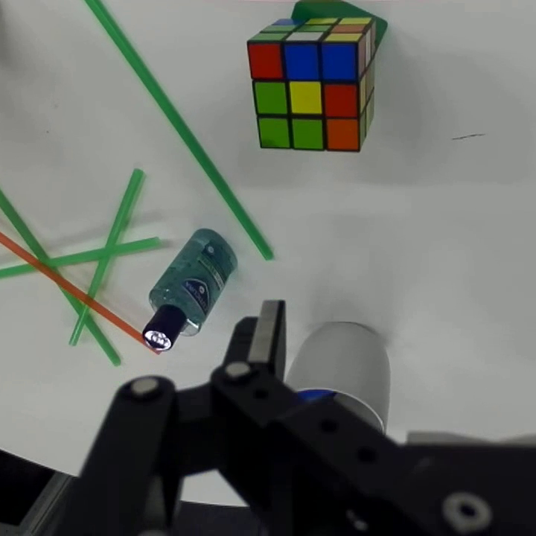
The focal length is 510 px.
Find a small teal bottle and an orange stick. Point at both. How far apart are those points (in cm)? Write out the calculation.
Small teal bottle: at (193, 279), depth ≈ 40.3 cm
Orange stick: at (30, 257), depth ≈ 49.1 cm
Offset across the image ≈ 17.8 cm
Depth offset = 49.1 - 40.3 = 8.8 cm
Distance = sqrt(offset across the image^2 + depth offset^2) = sqrt(17.8^2 + 8.8^2) = 19.9 cm
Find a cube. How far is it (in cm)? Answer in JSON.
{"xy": [311, 92], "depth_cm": 24.5}
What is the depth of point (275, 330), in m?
0.141
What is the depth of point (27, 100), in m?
0.408
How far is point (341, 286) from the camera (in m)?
0.448
